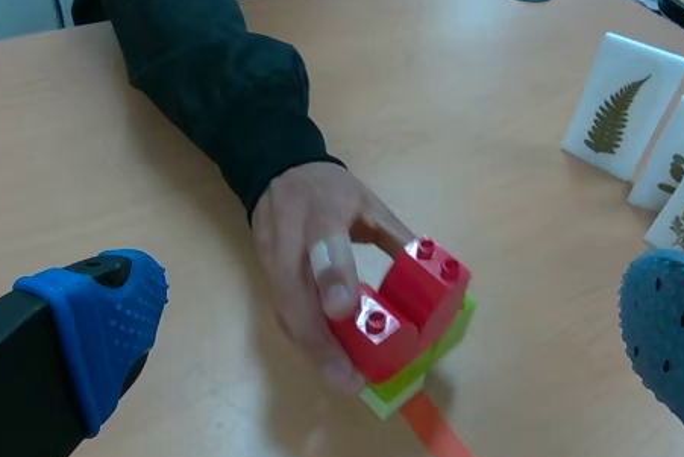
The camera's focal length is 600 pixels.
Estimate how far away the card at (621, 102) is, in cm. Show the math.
Actual span ≈ 10.2 cm
Opposite edges: (592, 162), (650, 46)
Apparent span = √((650 - 592)² + (162 - 46)²) = 130 px
Depth = focal length · actual span / apparent span = 600 · 10.2 / 130 = 47.1 cm
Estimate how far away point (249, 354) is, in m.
0.35
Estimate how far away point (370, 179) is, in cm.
45.9
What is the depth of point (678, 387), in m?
0.10
